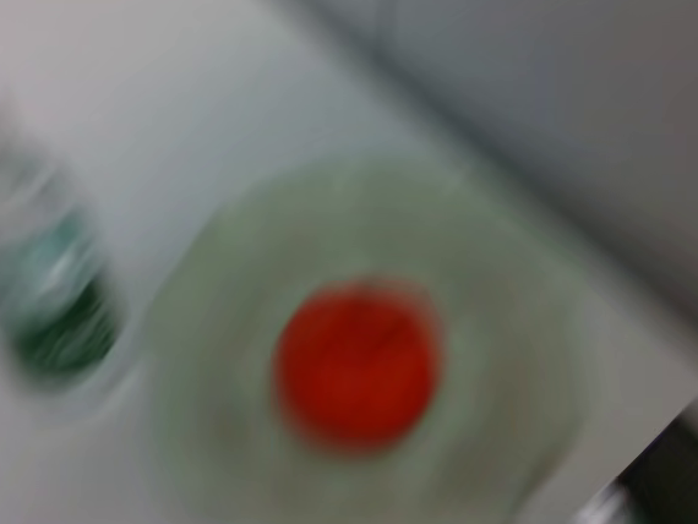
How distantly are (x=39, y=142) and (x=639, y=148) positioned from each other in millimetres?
419

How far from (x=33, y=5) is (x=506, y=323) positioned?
20.16 inches

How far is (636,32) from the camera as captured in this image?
360 mm

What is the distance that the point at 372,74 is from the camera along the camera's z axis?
0.53 metres

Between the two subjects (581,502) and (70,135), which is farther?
(70,135)

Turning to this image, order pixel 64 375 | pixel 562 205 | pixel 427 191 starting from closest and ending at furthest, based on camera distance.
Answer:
pixel 64 375
pixel 562 205
pixel 427 191

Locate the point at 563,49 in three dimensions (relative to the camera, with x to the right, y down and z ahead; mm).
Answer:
(114, -113, 397)

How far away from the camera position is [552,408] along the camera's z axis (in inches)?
16.57

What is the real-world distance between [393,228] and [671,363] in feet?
0.61

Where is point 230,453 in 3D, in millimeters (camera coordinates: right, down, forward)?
(-63, 103, 401)

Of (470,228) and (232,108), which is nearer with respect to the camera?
(470,228)

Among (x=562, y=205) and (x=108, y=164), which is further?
(x=108, y=164)

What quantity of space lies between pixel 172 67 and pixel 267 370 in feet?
1.01

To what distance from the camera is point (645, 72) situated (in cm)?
36.8

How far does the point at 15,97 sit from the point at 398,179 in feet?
1.02

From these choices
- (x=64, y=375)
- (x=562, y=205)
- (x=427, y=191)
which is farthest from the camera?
(x=427, y=191)

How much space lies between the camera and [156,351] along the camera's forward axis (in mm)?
409

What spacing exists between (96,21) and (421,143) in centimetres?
32.6

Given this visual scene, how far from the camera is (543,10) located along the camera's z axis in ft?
1.29

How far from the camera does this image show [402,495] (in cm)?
38.9

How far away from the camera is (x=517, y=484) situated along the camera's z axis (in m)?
0.39

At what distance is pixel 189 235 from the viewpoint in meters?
0.51

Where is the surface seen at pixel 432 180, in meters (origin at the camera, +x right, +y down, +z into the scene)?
(0.061, -0.059, 0.537)
